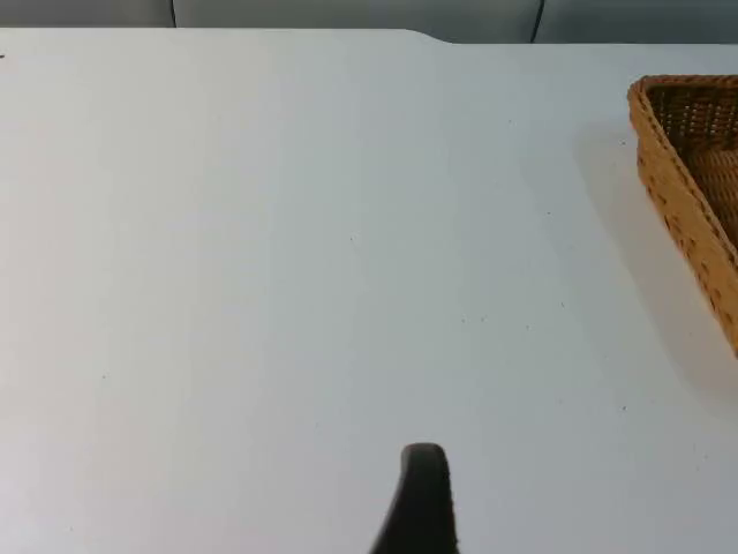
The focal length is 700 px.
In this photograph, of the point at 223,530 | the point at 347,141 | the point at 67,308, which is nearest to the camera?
the point at 223,530

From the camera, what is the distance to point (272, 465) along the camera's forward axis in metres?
0.416

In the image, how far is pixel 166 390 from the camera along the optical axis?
444mm

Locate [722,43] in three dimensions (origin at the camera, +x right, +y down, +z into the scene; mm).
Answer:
(419, -296, 856)

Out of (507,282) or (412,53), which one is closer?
(507,282)

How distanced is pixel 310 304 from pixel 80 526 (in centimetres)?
19.9

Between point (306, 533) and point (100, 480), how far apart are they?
0.120 meters

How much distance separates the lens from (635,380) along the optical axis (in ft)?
1.549

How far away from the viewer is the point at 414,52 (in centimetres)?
72.6

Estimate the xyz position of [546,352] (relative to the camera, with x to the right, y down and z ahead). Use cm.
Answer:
(11.8, 4.3, 48.4)

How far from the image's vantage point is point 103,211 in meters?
0.541

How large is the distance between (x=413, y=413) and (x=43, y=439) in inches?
8.66

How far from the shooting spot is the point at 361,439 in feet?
1.417

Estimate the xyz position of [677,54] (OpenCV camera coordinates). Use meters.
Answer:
(0.323, -0.250, 0.758)

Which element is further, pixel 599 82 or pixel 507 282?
pixel 599 82

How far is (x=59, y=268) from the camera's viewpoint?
0.503m

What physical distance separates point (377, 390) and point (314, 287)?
96 millimetres

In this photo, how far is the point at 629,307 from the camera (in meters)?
0.514

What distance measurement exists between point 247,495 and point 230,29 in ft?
1.670

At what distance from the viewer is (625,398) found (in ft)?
1.518

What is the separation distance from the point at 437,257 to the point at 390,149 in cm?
13.3

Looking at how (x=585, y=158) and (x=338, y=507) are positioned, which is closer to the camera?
(x=338, y=507)

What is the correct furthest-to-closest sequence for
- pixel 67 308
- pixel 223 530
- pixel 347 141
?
pixel 347 141, pixel 67 308, pixel 223 530
